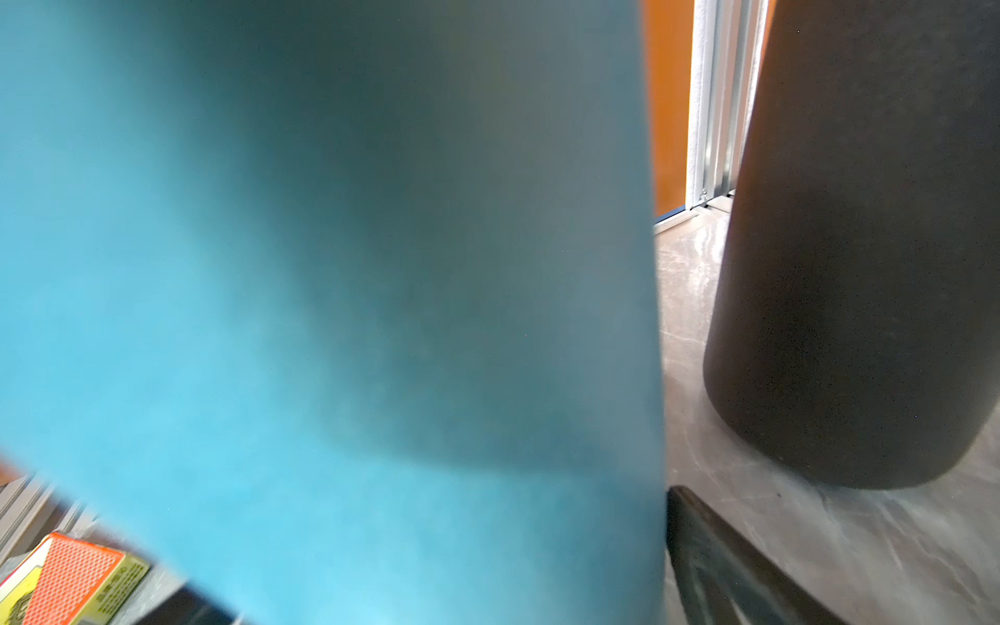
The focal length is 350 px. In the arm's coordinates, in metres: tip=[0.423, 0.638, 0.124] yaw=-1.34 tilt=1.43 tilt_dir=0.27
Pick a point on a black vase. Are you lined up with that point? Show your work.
Black vase: at (852, 357)
Going straight down, the gripper lands at: (547, 622)
Error right in the picture ~ 0.125 m
Error up in the picture ~ 0.043 m
Picture right, in the arm's axes = (cos(yaw), sin(yaw)) = (cos(-1.34), sin(-1.34)) = (0.229, -0.973)
Picture up, in the arm's axes = (-sin(yaw), cos(yaw)) = (0.973, 0.229)
Move = error right * picture right + error up * picture up = 0.125 * (0.229, -0.973) + 0.043 * (0.973, 0.229) = (0.070, -0.112) m
Target = tip + move = (0.423, 0.638) + (0.070, -0.112) = (0.493, 0.526) m
Length of the move = sqrt(0.070**2 + (-0.112)**2) = 0.132 m
Lined up (within 0.02 m)? 0.132 >= 0.02, so no
